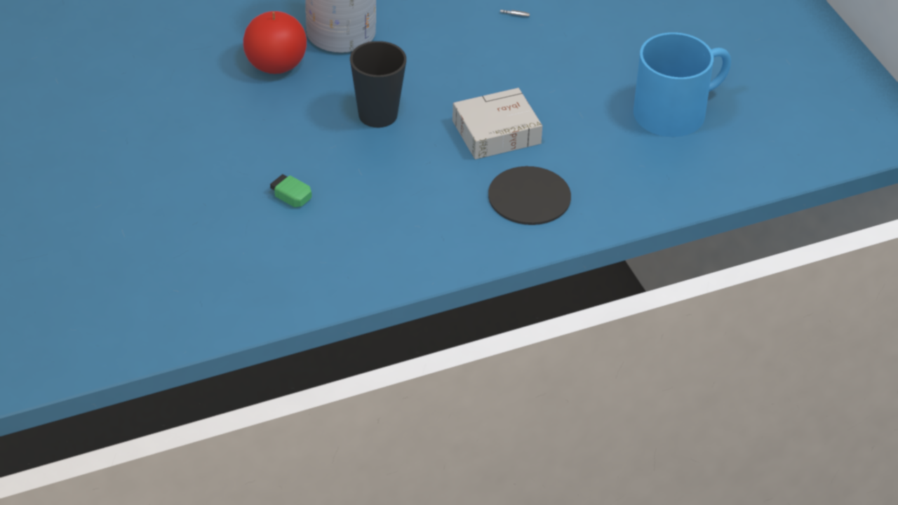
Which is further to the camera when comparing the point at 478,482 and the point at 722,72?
the point at 722,72

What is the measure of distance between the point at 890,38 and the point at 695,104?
27.9 cm

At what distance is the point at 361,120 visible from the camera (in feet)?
7.947

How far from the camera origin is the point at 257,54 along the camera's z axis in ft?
8.009

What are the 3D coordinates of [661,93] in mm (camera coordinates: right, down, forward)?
(244, -182, 2379)

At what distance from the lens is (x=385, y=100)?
238.3 centimetres

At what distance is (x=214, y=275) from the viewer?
223.8cm

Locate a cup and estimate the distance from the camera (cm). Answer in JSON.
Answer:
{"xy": [378, 81], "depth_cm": 235.7}

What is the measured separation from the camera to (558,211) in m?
2.318

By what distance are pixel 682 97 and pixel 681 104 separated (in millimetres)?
10

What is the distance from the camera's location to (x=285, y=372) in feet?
10.729

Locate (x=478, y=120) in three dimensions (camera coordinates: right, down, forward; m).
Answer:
(0.034, -0.151, 2.387)

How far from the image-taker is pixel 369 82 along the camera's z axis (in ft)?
7.742

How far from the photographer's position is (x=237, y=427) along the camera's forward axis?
167.5cm

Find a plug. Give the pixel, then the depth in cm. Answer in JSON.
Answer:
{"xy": [291, 190], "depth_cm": 231.4}

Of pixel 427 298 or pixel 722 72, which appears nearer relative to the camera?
pixel 427 298

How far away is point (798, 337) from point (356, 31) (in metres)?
0.808

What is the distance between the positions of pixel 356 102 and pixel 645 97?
34.0 centimetres

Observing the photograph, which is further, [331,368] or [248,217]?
[331,368]
